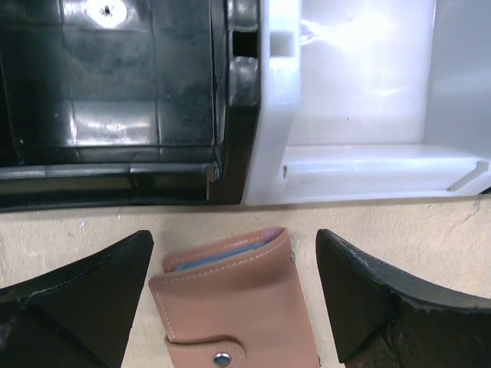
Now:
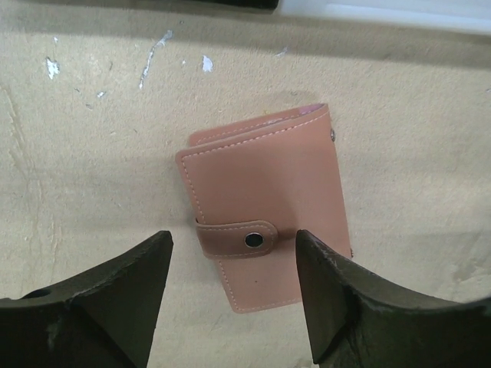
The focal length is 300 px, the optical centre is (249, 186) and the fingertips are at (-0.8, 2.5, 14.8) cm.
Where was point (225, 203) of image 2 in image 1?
[194, 326]
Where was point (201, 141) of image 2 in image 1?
[174, 263]
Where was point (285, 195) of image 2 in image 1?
[251, 316]
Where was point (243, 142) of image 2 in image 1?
[215, 270]
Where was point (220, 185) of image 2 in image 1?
[190, 310]
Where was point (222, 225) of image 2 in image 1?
[192, 345]
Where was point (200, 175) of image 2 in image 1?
[171, 301]
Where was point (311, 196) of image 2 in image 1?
[275, 315]
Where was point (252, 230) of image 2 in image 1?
[220, 350]
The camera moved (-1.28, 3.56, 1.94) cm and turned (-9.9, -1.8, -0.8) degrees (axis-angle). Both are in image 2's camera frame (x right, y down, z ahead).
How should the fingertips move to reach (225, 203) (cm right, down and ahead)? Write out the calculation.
In image 1: (194, 326)
Lens distortion: small
Without the rotation = (194, 326) rotated by (9.9, 1.8, 0.8) degrees = (205, 266)
Disparity in y = 266 - 203 = 63 px
Pixels from centre = 266 - 186 = 80 px
Depth = (focal length * move down - pixels from centre * move ahead) / disparity = (300 * 3.56 - 80 * 1.94) / 63 = (1068 - 155.2) / 63 = 912.8 / 63 = 14.5 cm
Right of the camera = (x - centre x) * depth / focal length = (225 - 249) * 14.5 / 300 = -1.2 cm
Down from the camera = (y - centre y) * depth / focal length = (203 - 186) * 14.5 / 300 = 0.8 cm
Offset = (right, down, depth) - fingertips = (-1.2, 0.8, 14.5) - (-0.8, 2.5, 14.8) = (-0.4, -1.7, -0.3) cm
Between the fingers? maybe
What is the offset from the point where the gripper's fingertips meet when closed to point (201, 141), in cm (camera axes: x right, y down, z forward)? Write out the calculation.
In image 1: (174, 263)
Lens distortion: small
Without the rotation = (174, 263) rotated by (9.9, 1.8, 0.8) degrees = (185, 208)
Disparity in y = 208 - 141 = 67 px
Pixels from centre = 208 - 186 = 22 px
Depth = (focal length * move down - pixels from centre * move ahead) / disparity = (300 * 3.56 - 22 * 1.94) / 67 = (1068 - 42.68) / 67 = 1025.32 / 67 = 15.3 cm
Right of the camera = (x - centre x) * depth / focal length = (201 - 249) * 15.3 / 300 = -2.4 cm
Down from the camera = (y - centre y) * depth / focal length = (141 - 186) * 15.3 / 300 = -2.3 cm
Offset = (right, down, depth) - fingertips = (-2.4, -2.3, 15.3) - (-0.8, 2.5, 14.8) = (-1.6, -4.8, 0.5) cm
Between the fingers? no
